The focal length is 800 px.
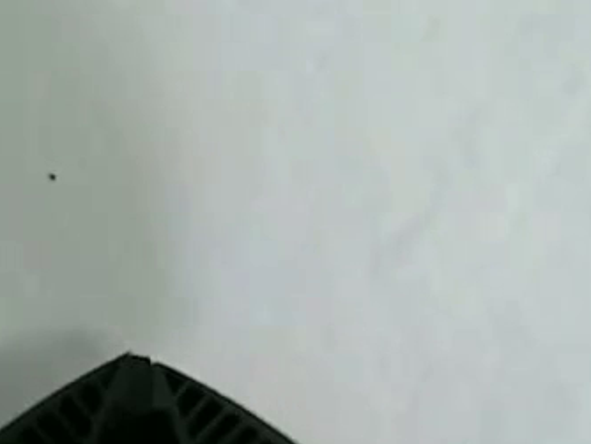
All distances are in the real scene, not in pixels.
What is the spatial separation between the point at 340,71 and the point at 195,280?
0.127 feet

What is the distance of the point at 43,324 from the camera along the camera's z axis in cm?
12.8

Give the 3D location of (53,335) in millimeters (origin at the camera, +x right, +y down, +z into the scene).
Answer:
(-40, 19, 128)

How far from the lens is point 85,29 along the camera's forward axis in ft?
0.387

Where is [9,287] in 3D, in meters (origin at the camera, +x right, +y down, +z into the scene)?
(-0.047, 0.011, 0.126)

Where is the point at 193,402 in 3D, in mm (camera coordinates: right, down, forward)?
(-15, 26, 113)

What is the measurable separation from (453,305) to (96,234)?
5.7 centimetres

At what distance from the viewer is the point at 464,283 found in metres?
0.127

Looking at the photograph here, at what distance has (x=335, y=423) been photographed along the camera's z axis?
0.432ft

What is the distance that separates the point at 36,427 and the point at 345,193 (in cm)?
5.7

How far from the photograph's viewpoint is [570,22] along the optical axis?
11.9cm

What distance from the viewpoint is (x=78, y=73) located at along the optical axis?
119 mm

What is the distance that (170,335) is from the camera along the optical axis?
5.05 inches

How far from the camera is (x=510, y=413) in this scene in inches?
5.17

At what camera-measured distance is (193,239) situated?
0.410 feet

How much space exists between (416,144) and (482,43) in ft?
0.053

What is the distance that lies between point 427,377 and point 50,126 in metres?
0.071

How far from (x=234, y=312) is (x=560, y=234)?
0.165 ft
